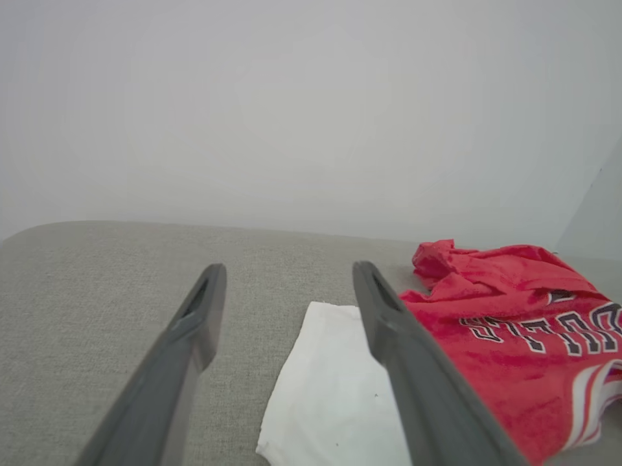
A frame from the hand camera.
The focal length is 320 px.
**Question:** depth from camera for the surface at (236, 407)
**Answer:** roughly 8.4 in

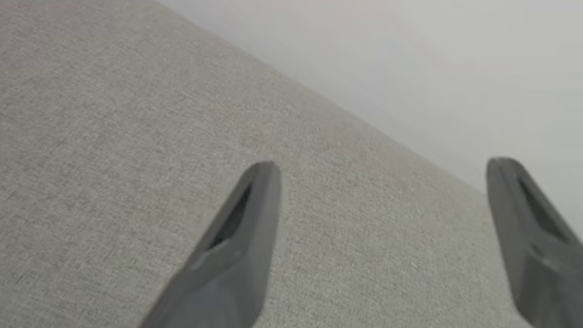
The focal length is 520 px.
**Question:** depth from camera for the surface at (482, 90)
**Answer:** roughly 23.7 in

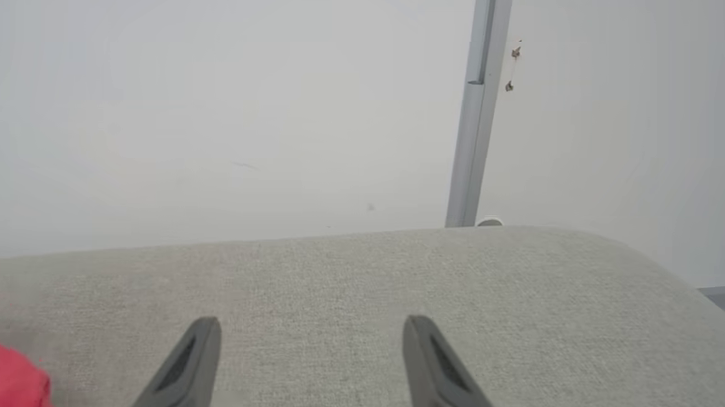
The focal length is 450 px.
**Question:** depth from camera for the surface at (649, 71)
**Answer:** roughly 25.8 in

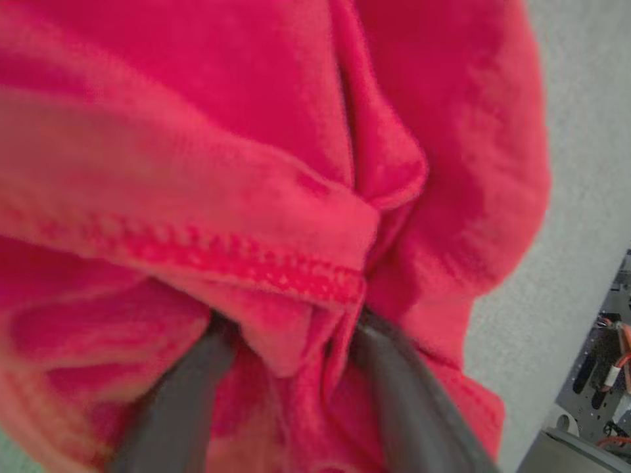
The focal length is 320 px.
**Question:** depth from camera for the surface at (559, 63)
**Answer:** roughly 4.9 in

